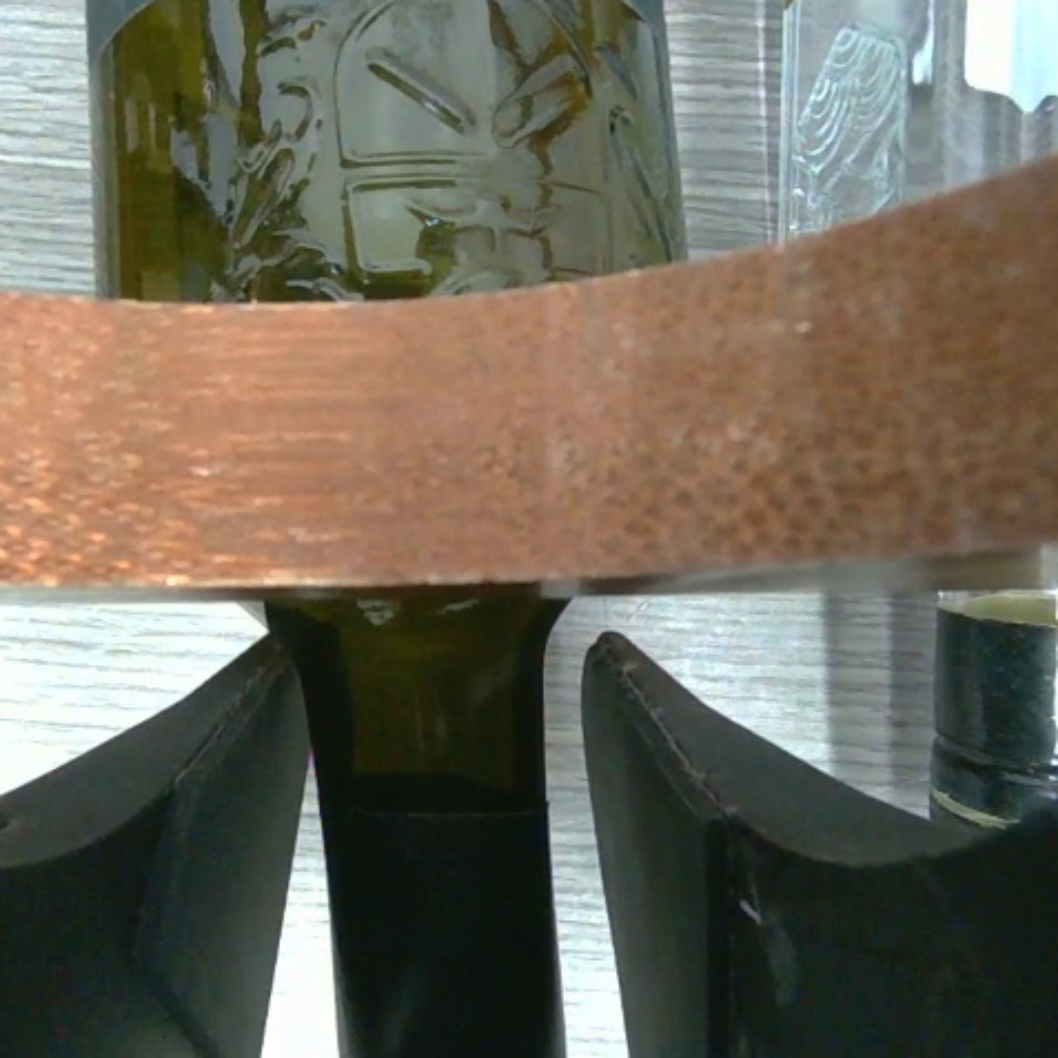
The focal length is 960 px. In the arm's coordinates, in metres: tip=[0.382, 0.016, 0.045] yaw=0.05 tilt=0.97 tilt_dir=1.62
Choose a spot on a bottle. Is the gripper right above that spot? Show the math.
Bottle: at (371, 147)
Spot straight below the gripper: (448, 653)
Error right in the image ≈ -0.008 m
Error up in the image ≈ 0.054 m
Image right, in the arm's axes = (cos(yaw), sin(yaw)) = (cos(0.05), sin(0.05)) = (0.999, 0.050)
Image up, in the arm's axes = (-sin(yaw), cos(yaw)) = (-0.050, 0.999)
Move = error right · image right + error up · image up = -0.008 · (0.999, 0.050) + 0.054 · (-0.050, 0.999) = (-0.011, 0.054) m
Goal = tip + move = (0.382, 0.016) + (-0.011, 0.054) = (0.371, 0.070) m
Distance to move = √((-0.011)² + 0.054²) = 0.055 m
Lined up (within 0.02 m)? 0.055 ≥ 0.02, so no
